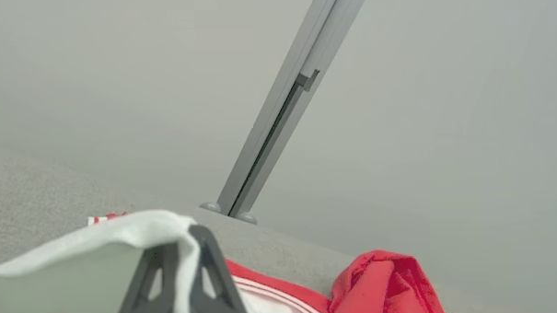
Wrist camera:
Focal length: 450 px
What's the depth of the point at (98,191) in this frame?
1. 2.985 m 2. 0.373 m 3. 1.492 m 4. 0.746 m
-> 2
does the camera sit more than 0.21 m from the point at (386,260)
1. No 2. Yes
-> 2
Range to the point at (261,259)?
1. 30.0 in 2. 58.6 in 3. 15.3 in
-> 3
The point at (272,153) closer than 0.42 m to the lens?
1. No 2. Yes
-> 1
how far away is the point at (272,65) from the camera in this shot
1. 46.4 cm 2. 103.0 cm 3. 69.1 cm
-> 3
